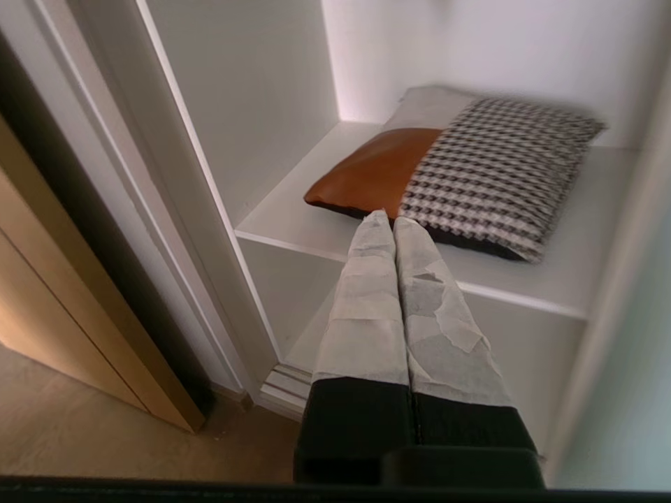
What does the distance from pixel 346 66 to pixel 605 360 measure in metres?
0.84

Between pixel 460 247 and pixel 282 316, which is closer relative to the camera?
pixel 460 247

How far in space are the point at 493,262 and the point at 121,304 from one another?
27.84 inches

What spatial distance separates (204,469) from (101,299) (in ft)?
1.85

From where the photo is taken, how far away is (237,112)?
2.786 ft

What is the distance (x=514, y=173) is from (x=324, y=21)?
581mm

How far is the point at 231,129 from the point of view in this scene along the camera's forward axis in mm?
844

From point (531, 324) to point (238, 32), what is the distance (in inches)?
38.16

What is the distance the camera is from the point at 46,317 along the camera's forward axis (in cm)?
105.3

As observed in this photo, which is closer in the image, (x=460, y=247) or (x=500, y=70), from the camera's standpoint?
(x=460, y=247)

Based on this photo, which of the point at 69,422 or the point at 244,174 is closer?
the point at 244,174

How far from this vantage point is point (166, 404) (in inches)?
44.89

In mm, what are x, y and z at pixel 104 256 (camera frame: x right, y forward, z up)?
(-487, 966, -10)

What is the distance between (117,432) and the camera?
1281mm

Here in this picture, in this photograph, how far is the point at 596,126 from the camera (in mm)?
849

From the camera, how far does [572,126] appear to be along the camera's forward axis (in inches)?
32.34

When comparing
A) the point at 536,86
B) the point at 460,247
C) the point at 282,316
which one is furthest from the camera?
the point at 282,316

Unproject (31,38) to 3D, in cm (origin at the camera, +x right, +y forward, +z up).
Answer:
(-41.8, 62.8, 29.4)

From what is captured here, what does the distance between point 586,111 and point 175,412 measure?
117.2 centimetres

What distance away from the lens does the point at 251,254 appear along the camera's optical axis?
998mm

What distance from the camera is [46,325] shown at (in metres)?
1.10

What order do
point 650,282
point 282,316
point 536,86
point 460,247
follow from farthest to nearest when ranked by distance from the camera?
1. point 282,316
2. point 536,86
3. point 460,247
4. point 650,282

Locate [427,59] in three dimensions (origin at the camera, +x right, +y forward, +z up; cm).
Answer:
(20.0, 97.0, 41.6)
